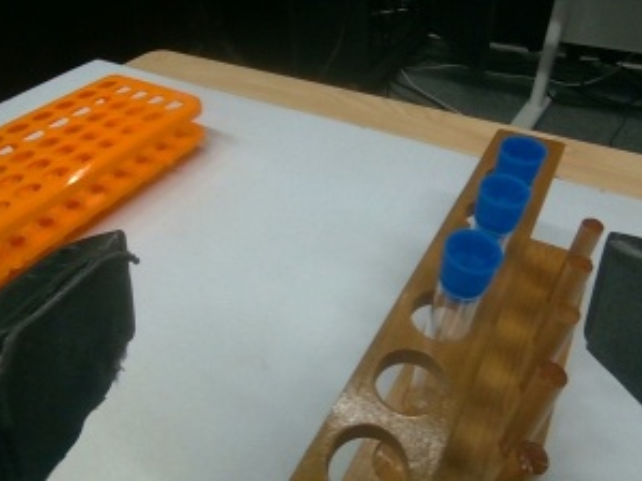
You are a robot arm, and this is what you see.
<question>Work out how far the orange rack @ (11, 190) is from the blue cap @ (471, 260).</question>
<answer>Roughly 12 inches.</answer>
<question>Quick one: is the blue cap @ (471, 260) under 1.1 inches wide? Reply YES or NO.</question>
<answer>YES.</answer>
